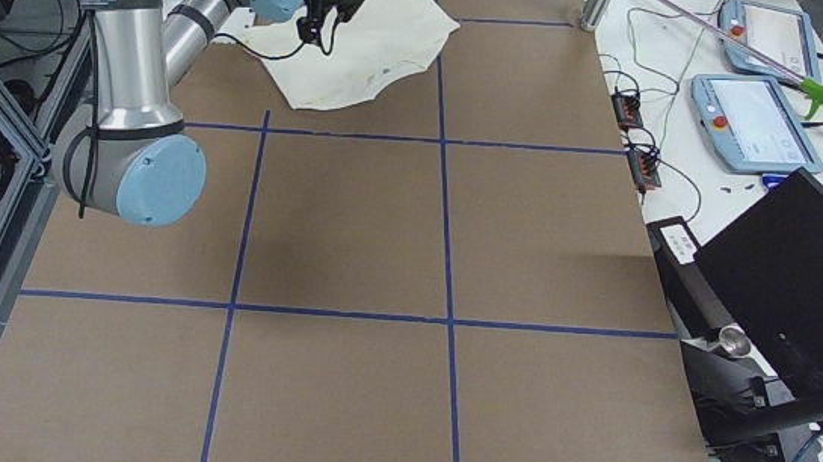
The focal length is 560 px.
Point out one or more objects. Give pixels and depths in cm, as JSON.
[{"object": "black labelled box", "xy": [698, 308], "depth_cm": 107.2}, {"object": "black monitor", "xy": [766, 266], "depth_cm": 86.5}, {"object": "green tipped grabber stick", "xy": [813, 89], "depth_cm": 134.7}, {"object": "black orange connector module", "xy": [627, 104], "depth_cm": 137.7}, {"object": "steel cup", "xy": [734, 340], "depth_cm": 106.4}]
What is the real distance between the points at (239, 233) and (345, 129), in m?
0.336
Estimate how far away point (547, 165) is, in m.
1.201
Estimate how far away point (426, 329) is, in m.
0.997
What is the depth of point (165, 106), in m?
0.682
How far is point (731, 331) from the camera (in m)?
1.056
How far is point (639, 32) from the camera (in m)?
1.583
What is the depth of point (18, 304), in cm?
101.9
